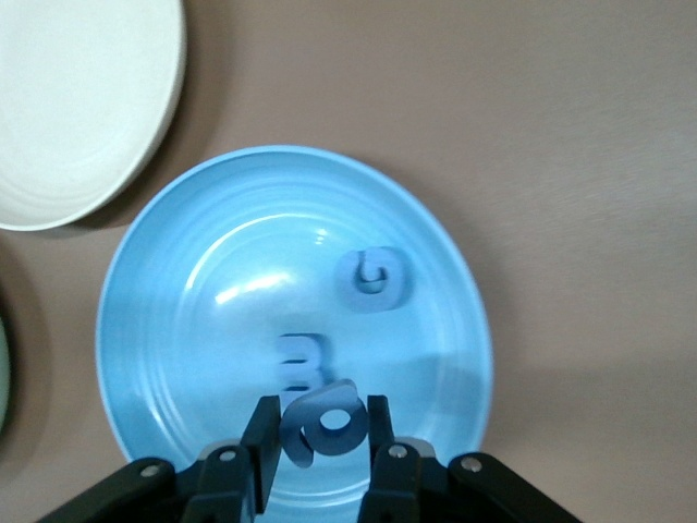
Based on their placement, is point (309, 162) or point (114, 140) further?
point (114, 140)

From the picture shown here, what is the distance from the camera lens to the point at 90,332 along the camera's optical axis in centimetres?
25.8

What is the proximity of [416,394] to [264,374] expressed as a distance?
0.08 meters

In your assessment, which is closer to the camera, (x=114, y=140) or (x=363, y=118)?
(x=363, y=118)

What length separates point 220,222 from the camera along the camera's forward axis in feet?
0.72

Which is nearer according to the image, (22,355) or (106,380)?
(106,380)

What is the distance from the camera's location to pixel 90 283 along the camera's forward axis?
258mm

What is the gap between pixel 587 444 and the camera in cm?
18.9

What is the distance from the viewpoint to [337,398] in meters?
0.15

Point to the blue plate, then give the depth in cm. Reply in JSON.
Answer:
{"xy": [153, 327], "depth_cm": 22.8}

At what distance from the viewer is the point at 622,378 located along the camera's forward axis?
0.18m

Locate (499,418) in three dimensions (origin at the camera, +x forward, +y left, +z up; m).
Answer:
(0.199, -0.070, -0.074)

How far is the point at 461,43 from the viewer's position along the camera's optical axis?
0.20m

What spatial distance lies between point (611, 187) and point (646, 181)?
14 mm

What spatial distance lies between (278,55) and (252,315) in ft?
0.46

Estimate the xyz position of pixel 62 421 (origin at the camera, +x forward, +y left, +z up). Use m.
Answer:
(0.266, 0.184, -0.101)

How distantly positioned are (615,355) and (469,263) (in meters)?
0.07

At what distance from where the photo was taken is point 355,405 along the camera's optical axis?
146 mm
